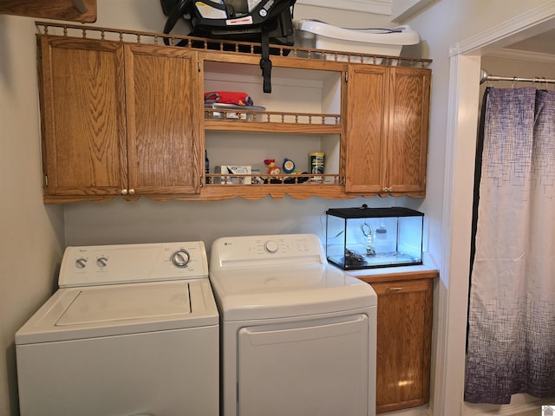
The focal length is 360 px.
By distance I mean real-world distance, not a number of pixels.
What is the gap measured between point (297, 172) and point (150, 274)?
106cm

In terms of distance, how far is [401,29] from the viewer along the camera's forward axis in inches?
83.5

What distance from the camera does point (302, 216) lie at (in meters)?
2.33

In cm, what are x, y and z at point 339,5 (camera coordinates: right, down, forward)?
(39, -129, 227)

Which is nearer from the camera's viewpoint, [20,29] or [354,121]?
[20,29]

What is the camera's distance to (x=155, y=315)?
1.36m

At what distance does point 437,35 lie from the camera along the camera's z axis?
6.84 feet

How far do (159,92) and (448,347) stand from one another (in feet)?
6.85

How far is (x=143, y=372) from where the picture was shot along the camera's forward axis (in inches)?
51.4

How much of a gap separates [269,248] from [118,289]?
2.57 ft

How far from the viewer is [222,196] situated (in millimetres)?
1883

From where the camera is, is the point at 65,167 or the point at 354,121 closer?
the point at 65,167

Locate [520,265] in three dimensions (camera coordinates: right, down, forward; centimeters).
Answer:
(146, 35, 215)

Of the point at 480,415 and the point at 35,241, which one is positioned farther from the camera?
the point at 480,415

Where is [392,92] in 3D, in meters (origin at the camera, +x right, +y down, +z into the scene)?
(0.66, -0.67, 2.06)

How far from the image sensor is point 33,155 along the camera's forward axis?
1.54 m

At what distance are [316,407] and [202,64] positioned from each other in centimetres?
167

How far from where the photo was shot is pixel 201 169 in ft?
5.98

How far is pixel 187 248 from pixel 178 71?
34.9 inches

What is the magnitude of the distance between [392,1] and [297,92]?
2.90 ft

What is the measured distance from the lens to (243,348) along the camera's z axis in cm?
142
